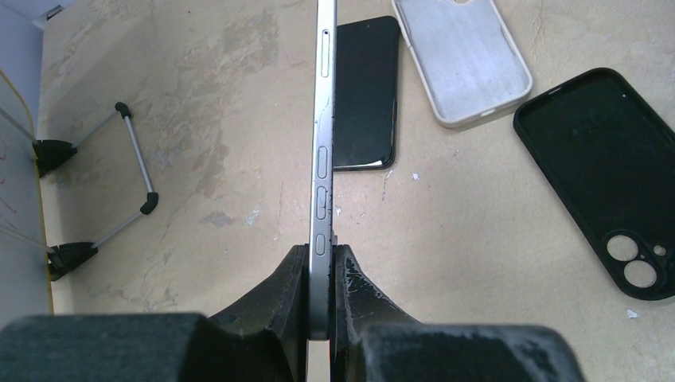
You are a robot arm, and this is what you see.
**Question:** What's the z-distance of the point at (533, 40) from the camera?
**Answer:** 27.2 centimeters

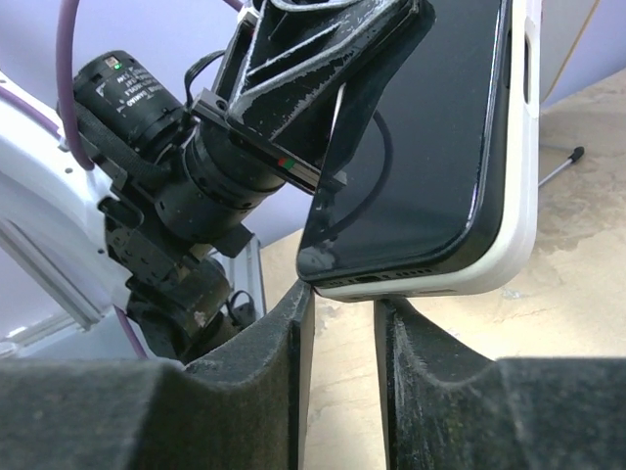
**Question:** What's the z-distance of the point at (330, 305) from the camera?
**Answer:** 49.5 centimeters

